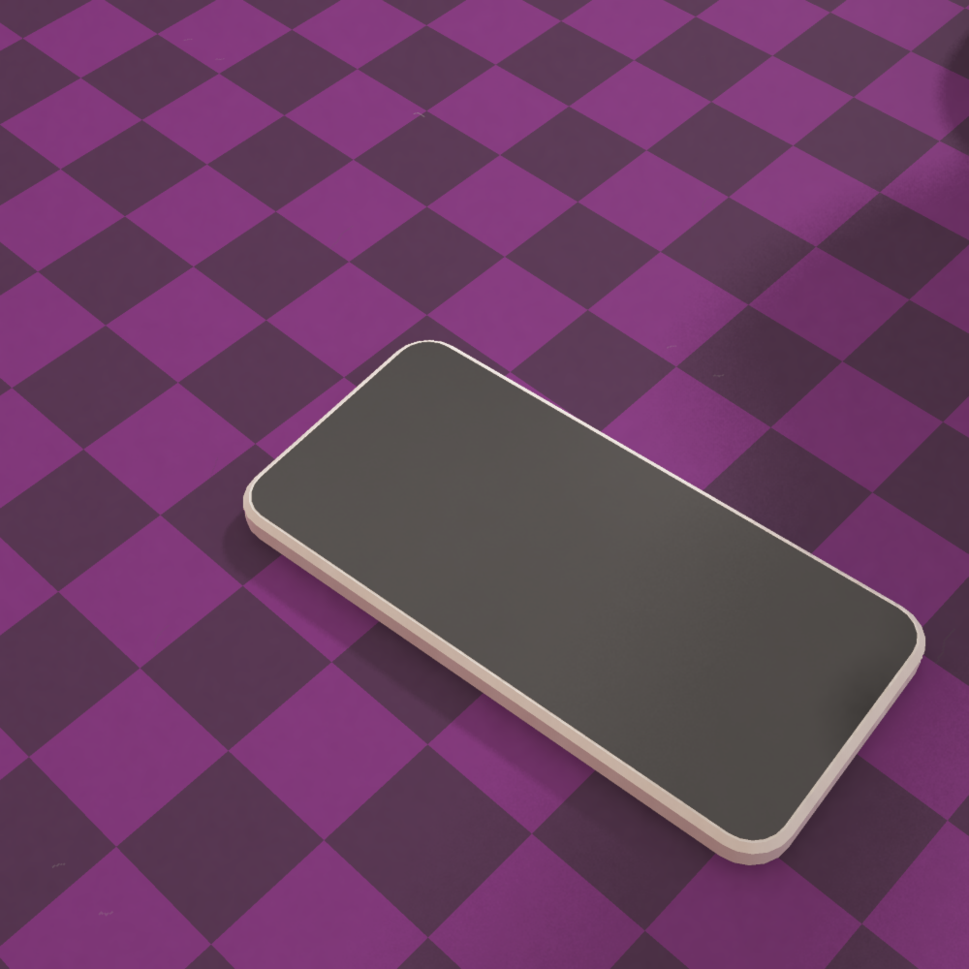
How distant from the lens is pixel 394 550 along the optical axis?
33.5 cm

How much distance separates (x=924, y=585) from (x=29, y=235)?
24.7 cm

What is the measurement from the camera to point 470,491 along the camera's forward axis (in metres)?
0.344

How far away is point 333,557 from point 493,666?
4.4 cm

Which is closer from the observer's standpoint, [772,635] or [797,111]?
[772,635]

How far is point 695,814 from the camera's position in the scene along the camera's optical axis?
29.5cm

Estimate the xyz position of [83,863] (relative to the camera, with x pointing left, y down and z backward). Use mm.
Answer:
(78, 74, -300)

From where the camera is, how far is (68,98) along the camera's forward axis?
448mm

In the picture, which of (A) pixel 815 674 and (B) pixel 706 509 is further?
(B) pixel 706 509

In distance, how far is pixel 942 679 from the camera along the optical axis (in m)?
0.321

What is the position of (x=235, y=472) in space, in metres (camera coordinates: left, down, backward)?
(0.058, -0.003, -0.360)

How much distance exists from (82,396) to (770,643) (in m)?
0.176

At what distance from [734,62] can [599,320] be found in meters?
0.114

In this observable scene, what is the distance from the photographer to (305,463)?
350mm

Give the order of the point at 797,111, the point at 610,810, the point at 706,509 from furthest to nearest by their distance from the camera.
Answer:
the point at 797,111
the point at 706,509
the point at 610,810

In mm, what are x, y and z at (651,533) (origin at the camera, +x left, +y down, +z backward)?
(-37, 11, -336)

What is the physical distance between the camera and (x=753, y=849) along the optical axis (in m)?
0.291

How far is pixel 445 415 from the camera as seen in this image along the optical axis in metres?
0.358

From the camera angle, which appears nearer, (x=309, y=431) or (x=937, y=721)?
(x=937, y=721)

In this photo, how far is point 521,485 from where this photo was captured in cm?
34.5

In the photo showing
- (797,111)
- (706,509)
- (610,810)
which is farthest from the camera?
(797,111)

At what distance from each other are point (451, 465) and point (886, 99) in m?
0.186

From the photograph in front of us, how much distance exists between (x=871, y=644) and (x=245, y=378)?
16.3 centimetres
